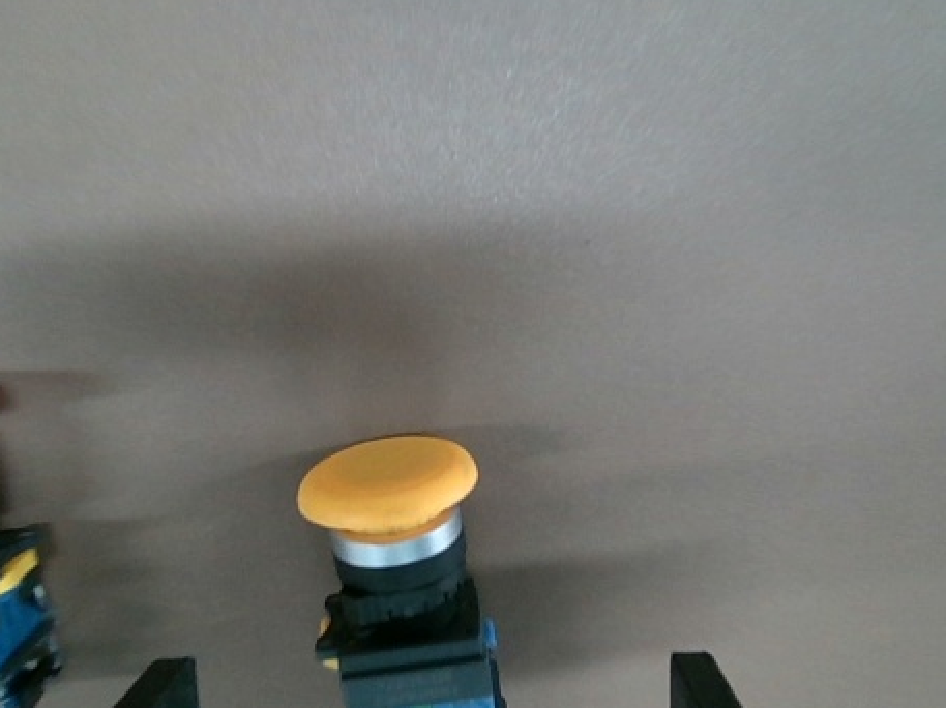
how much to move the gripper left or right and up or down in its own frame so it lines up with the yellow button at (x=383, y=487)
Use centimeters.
1.1 centimeters left, 3.5 centimeters up
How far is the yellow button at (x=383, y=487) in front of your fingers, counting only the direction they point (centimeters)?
1.4 centimeters
